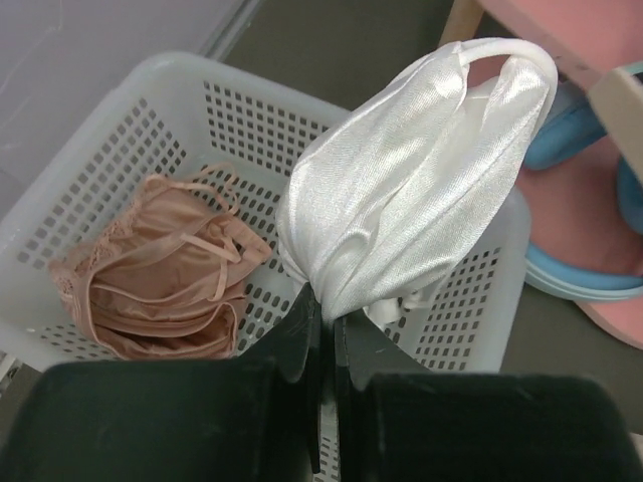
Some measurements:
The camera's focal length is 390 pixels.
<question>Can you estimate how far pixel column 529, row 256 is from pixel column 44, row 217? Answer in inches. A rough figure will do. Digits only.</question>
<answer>15</answer>
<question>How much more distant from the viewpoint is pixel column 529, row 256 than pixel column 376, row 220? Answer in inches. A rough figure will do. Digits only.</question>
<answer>9</answer>
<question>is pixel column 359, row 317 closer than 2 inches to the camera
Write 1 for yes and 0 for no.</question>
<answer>0</answer>
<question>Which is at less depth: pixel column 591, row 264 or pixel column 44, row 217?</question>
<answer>pixel column 44, row 217</answer>
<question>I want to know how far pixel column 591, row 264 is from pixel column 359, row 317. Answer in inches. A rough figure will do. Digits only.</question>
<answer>14</answer>
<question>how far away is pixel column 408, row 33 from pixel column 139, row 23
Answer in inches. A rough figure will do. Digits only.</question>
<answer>12</answer>
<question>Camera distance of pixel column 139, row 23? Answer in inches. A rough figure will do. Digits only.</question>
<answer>16</answer>
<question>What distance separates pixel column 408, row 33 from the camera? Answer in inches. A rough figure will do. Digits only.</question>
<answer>20</answer>
